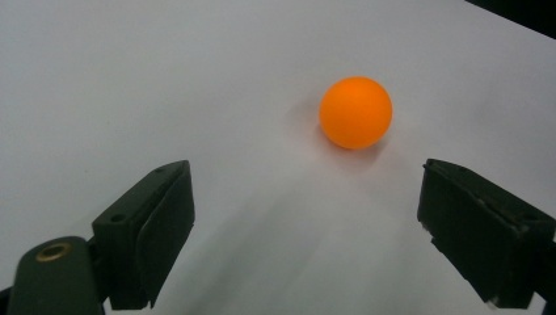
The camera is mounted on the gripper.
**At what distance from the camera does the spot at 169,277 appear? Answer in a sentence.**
It's 4.6 inches away.

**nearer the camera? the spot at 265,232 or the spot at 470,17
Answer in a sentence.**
The spot at 265,232 is nearer.

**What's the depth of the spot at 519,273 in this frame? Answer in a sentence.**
It's about 2.2 inches away.

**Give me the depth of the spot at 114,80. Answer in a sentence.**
The camera is 6.9 inches from the spot at 114,80.

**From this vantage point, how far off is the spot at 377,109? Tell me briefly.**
Maybe 5.7 inches.

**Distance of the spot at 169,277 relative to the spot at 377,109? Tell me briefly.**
Estimated: 4.9 inches.

